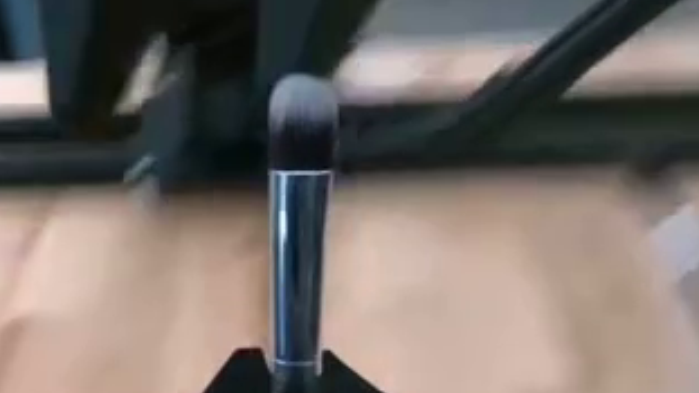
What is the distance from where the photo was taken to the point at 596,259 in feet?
1.306

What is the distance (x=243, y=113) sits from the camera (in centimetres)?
43.4

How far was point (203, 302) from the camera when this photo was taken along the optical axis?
367 mm

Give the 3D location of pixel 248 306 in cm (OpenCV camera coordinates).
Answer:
(-5.2, 5.6, 36.5)

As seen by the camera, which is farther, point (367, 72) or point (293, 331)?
point (367, 72)

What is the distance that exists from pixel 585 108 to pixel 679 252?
0.396 feet

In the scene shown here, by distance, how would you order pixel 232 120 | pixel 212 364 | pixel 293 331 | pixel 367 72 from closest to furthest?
pixel 293 331 → pixel 212 364 → pixel 232 120 → pixel 367 72

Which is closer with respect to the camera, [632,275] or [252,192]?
[632,275]

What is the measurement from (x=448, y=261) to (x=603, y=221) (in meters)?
0.092

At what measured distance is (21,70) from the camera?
56.3 centimetres

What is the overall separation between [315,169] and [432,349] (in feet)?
0.900

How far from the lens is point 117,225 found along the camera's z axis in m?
0.416

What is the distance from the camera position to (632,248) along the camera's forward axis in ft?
1.329

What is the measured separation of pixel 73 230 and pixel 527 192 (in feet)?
0.872

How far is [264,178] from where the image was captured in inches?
17.38

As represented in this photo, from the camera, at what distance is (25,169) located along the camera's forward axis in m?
0.445

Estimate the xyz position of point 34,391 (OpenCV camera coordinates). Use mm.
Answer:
(-146, 91, 315)

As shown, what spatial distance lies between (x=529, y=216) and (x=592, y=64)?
86 millimetres

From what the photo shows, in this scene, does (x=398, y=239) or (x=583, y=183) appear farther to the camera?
(x=583, y=183)

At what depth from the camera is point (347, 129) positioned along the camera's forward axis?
0.460 meters

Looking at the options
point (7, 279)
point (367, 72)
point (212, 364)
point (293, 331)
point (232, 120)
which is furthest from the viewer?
point (367, 72)

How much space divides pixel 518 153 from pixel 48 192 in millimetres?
290

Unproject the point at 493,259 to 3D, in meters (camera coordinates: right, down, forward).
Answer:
(0.073, 0.034, 0.397)
